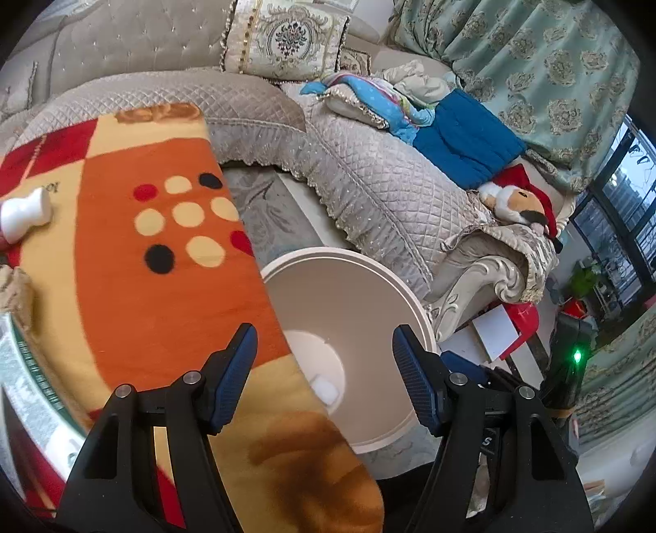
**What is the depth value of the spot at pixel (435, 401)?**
2.7 inches

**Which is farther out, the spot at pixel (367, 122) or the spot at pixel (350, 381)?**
the spot at pixel (367, 122)

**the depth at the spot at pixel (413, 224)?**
26.1 inches

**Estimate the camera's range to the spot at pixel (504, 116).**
30.7 inches

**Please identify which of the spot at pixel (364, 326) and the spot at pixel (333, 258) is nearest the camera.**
the spot at pixel (333, 258)

